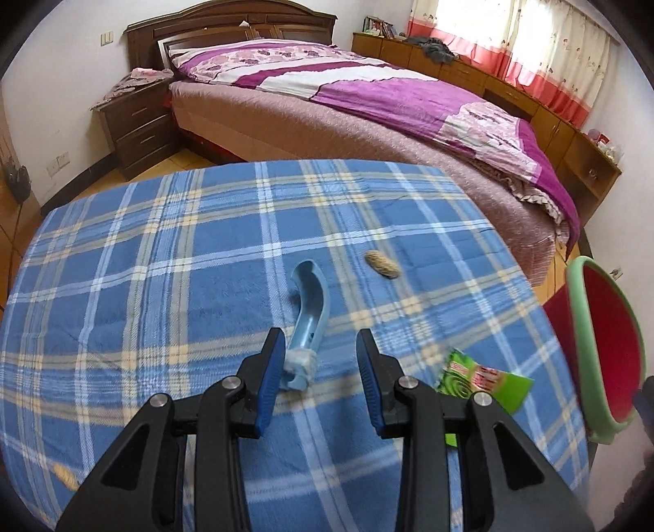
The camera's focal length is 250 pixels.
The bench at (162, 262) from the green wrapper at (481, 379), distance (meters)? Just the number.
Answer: 0.239
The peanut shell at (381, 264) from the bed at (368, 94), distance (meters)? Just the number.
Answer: 0.719
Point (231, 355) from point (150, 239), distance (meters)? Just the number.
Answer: 0.125
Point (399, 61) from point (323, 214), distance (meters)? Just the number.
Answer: 3.119
